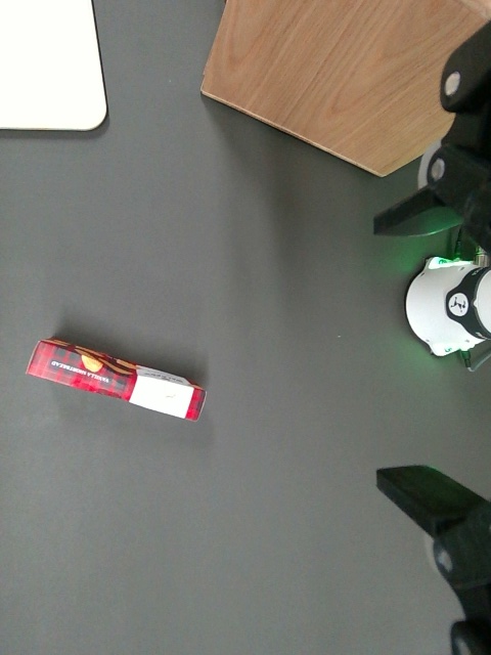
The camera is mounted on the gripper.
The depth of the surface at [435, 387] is 29.6 in.
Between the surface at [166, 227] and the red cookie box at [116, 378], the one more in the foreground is the red cookie box at [116, 378].
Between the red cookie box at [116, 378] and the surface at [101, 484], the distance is 7.6 in.
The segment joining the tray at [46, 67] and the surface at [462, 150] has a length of 25.2 in.
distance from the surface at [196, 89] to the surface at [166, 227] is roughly 8.8 in
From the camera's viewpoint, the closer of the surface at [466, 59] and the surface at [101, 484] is the surface at [466, 59].
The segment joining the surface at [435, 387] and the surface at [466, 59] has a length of 29.5 in.
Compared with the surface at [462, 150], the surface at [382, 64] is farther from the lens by 14.5 in.
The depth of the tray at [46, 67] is 21.4 in.
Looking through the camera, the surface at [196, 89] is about 24.1 in away.
